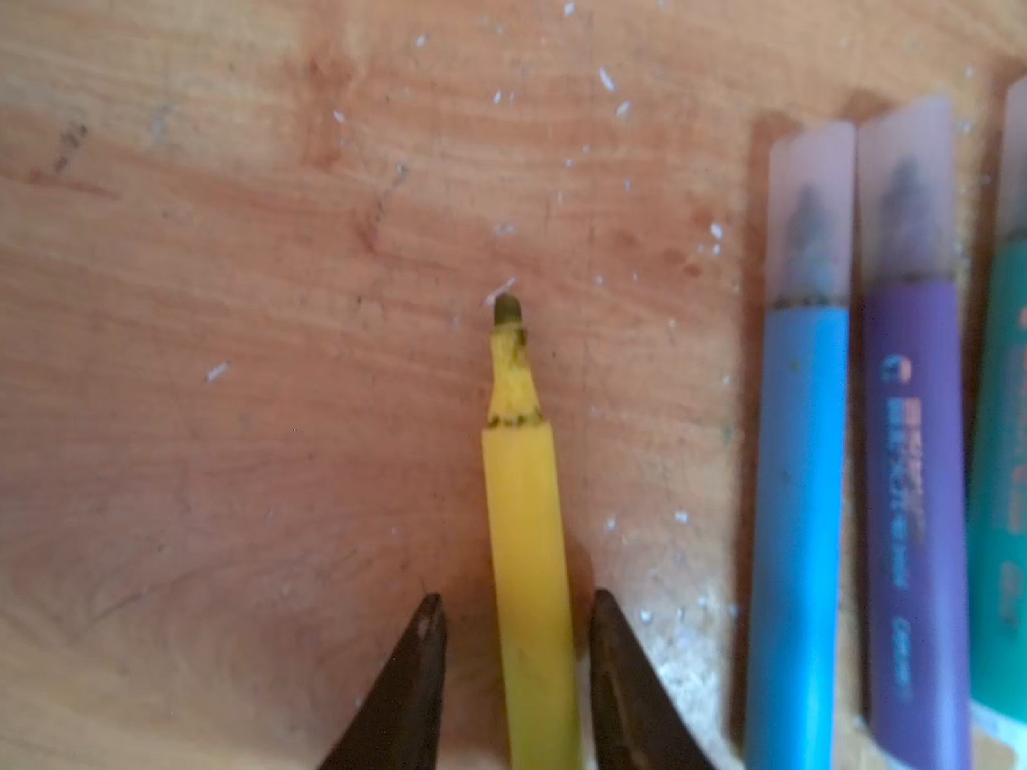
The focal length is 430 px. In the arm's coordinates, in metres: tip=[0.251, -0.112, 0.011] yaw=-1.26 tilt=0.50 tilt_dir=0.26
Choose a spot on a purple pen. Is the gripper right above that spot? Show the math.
Purple pen: pixel (911, 330)
Where the gripper would land: (505, 620)
Error right in the picture ≈ 0.085 m
Error up in the picture ≈ 0.058 m
Picture right, in the arm's axes = (cos(yaw), sin(yaw)) = (cos(-1.26), sin(-1.26)) = (0.306, -0.952)
Picture up, in the arm's axes = (-sin(yaw), cos(yaw)) = (0.952, 0.306)
Move = error right × picture right + error up × picture up = 0.085 × (0.306, -0.952) + 0.058 × (0.952, 0.306) = (0.081, -0.063) m
Target = tip + move = (0.251, -0.112) + (0.081, -0.063) = (0.332, -0.175) m
Distance to move = √(0.081² + (-0.063)²) = 0.103 m
Lined up (within 0.02 m)? 0.103 ≥ 0.02, so no
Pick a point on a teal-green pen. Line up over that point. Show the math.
Teal-green pen: pixel (1014, 677)
Where the gripper would land: (505, 620)
Error right in the picture ≈ 0.104 m
Error up in the picture ≈ -0.009 m
Picture right, in the arm's axes = (cos(yaw), sin(yaw)) = (cos(-1.26), sin(-1.26)) = (0.306, -0.952)
Picture up, in the arm's axes = (-sin(yaw), cos(yaw)) = (0.952, 0.306)
Move = error right × picture right + error up × picture up = 0.104 × (0.306, -0.952) + (-0.009) × (0.952, 0.306) = (0.023, -0.102) m
Target = tip + move = (0.251, -0.112) + (0.023, -0.102) = (0.274, -0.214) m
Distance to move = √(0.023² + (-0.102)²) = 0.105 m
Lined up before moving (within 0.02 m)? 0.105 ≥ 0.02, so no
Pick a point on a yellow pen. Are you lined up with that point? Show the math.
Yellow pen: pixel (518, 439)
Where the gripper would land: (505, 620)
Error right in the picture ≈ 0.001 m
Error up in the picture ≈ 0.037 m
Picture right, in the arm's axes = (cos(yaw), sin(yaw)) = (cos(-1.26), sin(-1.26)) = (0.306, -0.952)
Picture up, in the arm's axes = (-sin(yaw), cos(yaw)) = (0.952, 0.306)
Move = error right × picture right + error up × picture up = 0.001 × (0.306, -0.952) + 0.037 × (0.952, 0.306) = (0.036, 0.010) m
Target = tip + move = (0.251, -0.112) + (0.036, 0.010) = (0.287, -0.102) m
Distance to move = √(0.036² + 0.010²) = 0.037 m
Lined up (within 0.02 m)? 0.037 ≥ 0.02, so no
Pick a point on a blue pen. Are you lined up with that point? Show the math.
Blue pen: pixel (787, 742)
Where the gripper would land: (505, 620)
Error right in the picture ≈ 0.057 m
Error up in the picture ≈ -0.020 m
Picture right, in the arm's axes = (cos(yaw), sin(yaw)) = (cos(-1.26), sin(-1.26)) = (0.306, -0.952)
Picture up, in the arm's axes = (-sin(yaw), cos(yaw)) = (0.952, 0.306)
Move = error right × picture right + error up × picture up = 0.057 × (0.306, -0.952) + (-0.020) × (0.952, 0.306) = (-0.002, -0.060) m
Target = tip + move = (0.251, -0.112) + (-0.002, -0.060) = (0.249, -0.172) m
Distance to move = √((-0.002)² + (-0.060)²) = 0.060 m
Lined up (within 0.02 m)? 0.060 ≥ 0.02, so no
